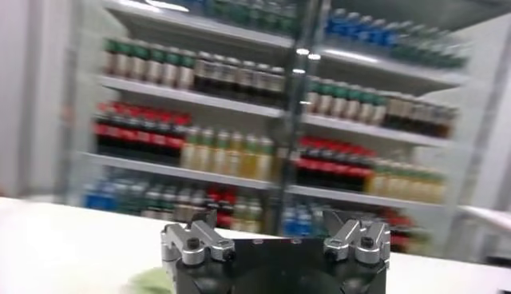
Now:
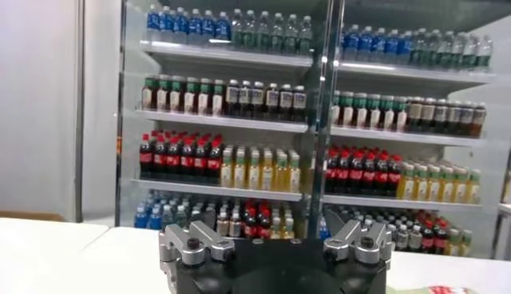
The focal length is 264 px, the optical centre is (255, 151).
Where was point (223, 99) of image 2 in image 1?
[193, 73]
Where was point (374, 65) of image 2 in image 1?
[356, 54]
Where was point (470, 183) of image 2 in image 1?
[436, 183]
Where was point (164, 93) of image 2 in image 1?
[127, 58]
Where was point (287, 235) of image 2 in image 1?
[253, 224]
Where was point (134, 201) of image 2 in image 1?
[85, 178]
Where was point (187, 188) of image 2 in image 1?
[146, 167]
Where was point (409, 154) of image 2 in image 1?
[381, 150]
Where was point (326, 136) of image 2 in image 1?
[301, 123]
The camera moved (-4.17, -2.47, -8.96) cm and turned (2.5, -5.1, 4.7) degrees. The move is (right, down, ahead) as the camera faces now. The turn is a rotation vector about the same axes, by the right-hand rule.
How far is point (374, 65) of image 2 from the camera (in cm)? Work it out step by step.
Match in image 1: (356, 54)
Lens distortion: small
With the camera's turn undone = (356, 54) rotated by (-2.5, 5.1, -4.7) degrees = (374, 54)
Parallax in y = 54 - 65 = -11 px
Pixels from centre = 54 - 151 = -97 px
Depth = (focal length * move down - pixels from centre * move ahead) / parallax = (264 * (-2.47) - (-97) * (-8.96)) / (-11) = (-652.08 - 869.12) / (-11) = -1521.2 / (-11) = 138.3 cm
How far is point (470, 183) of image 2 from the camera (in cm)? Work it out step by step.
Match in image 1: (436, 183)
Lens distortion: small
With the camera's turn undone = (436, 183) rotated by (-2.5, 5.1, -4.7) degrees = (477, 180)
Parallax in x = 477 - 470 = 7 px, too small to triangulate
Depth by eye ~ 141.1 cm
